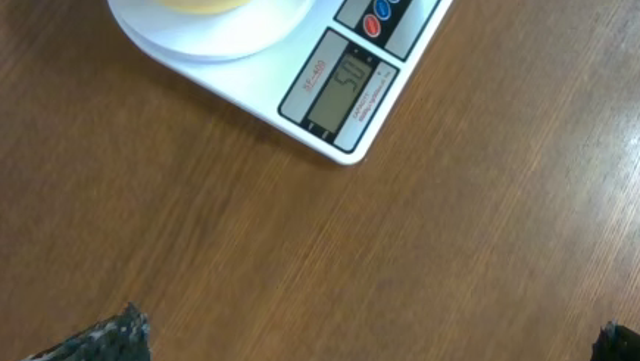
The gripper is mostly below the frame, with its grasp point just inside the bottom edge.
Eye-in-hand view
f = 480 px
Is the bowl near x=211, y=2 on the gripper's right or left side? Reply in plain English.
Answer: The lateral correction needed for the bowl near x=211, y=2 is to the left.
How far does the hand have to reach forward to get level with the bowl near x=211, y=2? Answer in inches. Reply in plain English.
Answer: The forward distance from the fingertips along the gripper's pointing direction to the bowl near x=211, y=2 is 8.3 in.
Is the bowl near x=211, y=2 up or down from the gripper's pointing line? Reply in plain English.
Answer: In the end effector's frame, the vertical direction toward the bowl near x=211, y=2 is up.
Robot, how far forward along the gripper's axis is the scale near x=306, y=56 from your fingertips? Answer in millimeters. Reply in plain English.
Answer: The scale near x=306, y=56 lies ahead of the gripper tips, along the gripper axis, by 243 mm.
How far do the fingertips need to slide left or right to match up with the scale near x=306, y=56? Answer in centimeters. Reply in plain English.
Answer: Compared with the fingertips, the scale near x=306, y=56 sits off to the side by 4.6 cm to the left.
